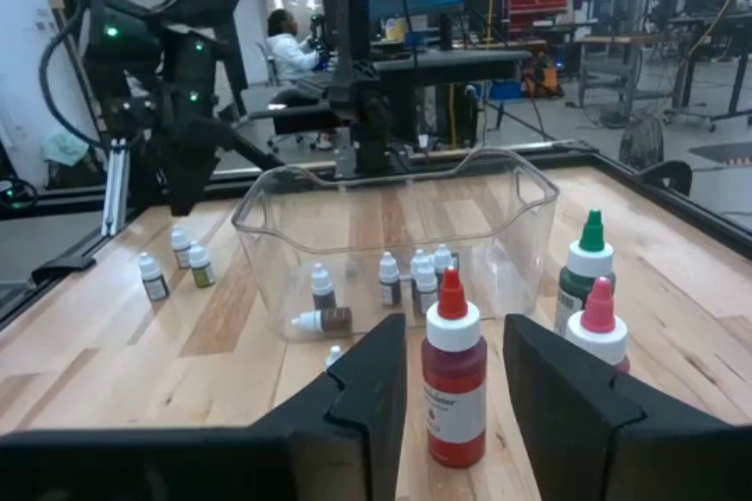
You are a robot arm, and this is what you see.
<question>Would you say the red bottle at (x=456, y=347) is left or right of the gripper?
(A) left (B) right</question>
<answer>B</answer>
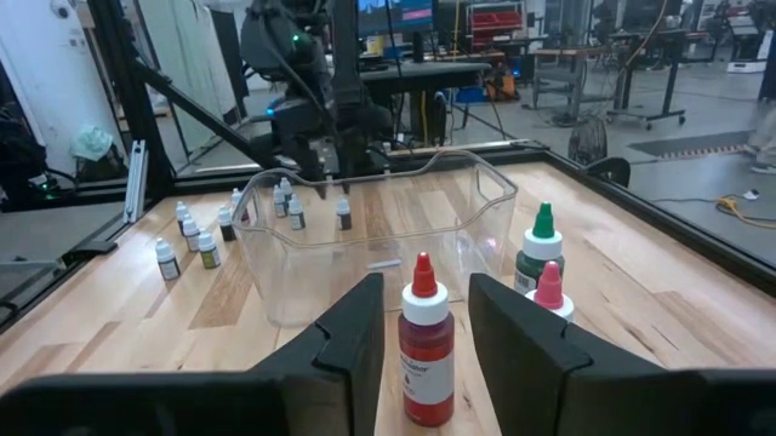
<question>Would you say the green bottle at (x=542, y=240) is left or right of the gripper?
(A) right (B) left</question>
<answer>A</answer>
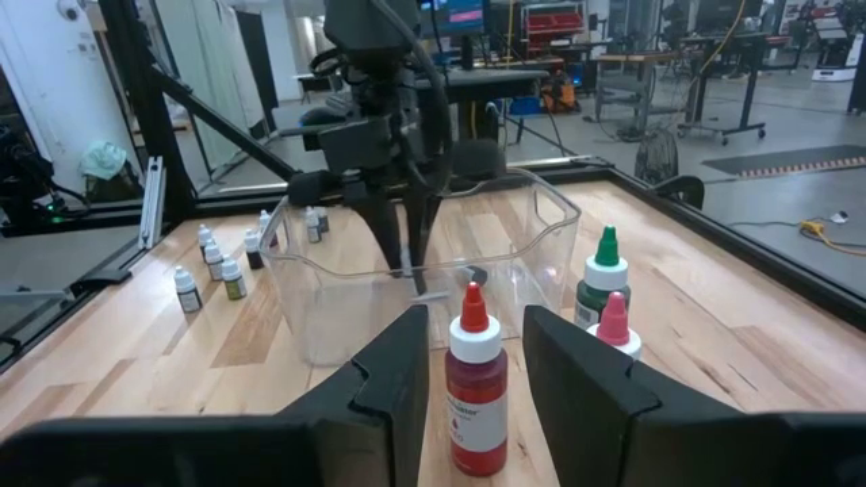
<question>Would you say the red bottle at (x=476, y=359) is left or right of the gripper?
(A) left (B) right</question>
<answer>B</answer>
